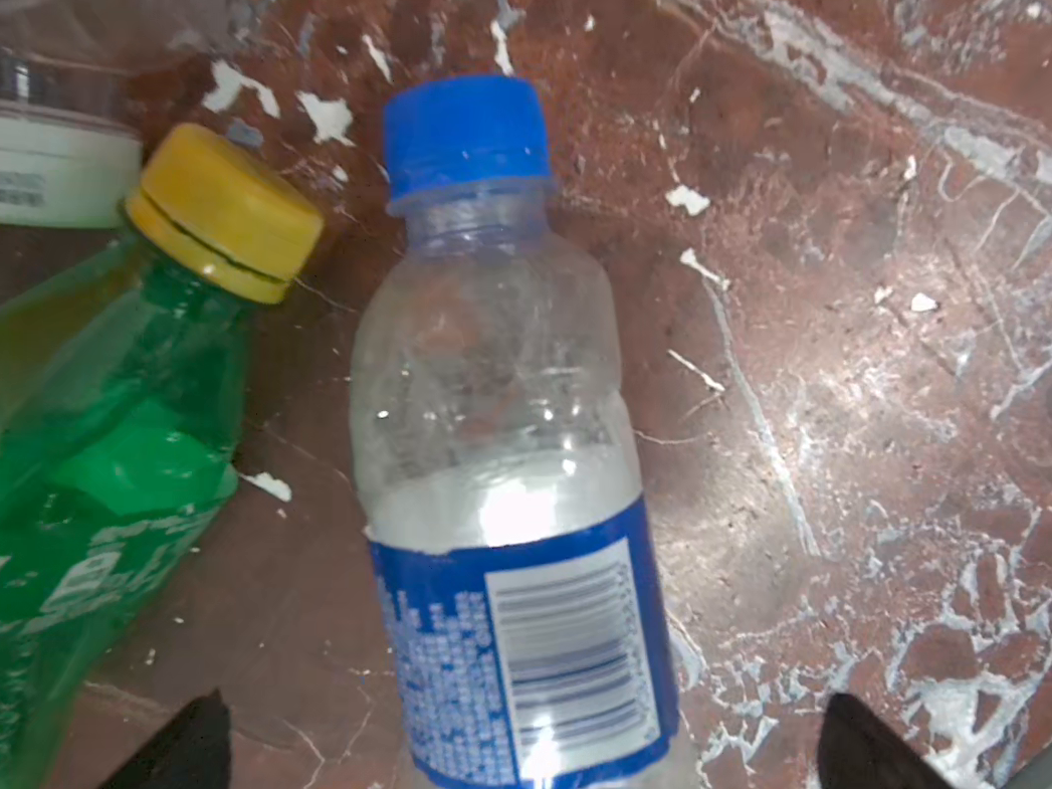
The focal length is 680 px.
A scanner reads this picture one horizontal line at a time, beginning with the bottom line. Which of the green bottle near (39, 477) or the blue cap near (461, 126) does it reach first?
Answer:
the green bottle
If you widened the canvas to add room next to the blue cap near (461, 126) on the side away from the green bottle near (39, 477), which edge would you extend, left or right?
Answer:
right
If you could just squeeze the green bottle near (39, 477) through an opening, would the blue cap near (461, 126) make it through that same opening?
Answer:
yes
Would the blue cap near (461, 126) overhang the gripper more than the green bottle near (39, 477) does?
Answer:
no
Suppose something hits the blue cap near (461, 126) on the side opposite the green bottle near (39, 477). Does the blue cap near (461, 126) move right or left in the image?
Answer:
left
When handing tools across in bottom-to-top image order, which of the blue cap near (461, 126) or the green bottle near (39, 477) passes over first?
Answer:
the green bottle
